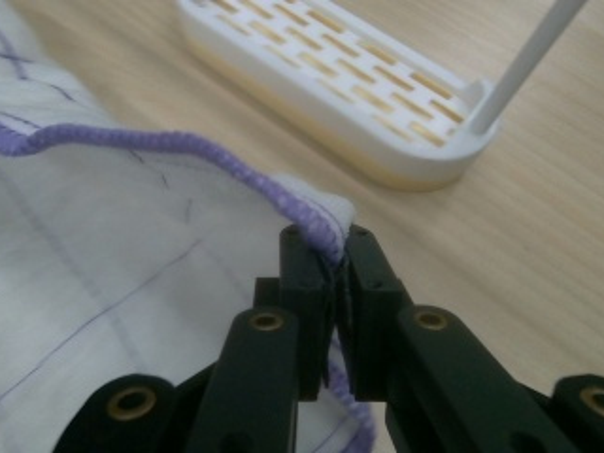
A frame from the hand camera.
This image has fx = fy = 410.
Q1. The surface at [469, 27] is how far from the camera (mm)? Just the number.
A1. 238

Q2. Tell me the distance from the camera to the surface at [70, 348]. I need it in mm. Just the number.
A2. 144

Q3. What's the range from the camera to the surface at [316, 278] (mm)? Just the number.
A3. 80

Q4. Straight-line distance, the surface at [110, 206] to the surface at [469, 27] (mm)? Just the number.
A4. 217

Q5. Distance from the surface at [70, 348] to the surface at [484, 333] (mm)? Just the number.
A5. 156

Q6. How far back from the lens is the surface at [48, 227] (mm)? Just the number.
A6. 160

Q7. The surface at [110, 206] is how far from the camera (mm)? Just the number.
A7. 164

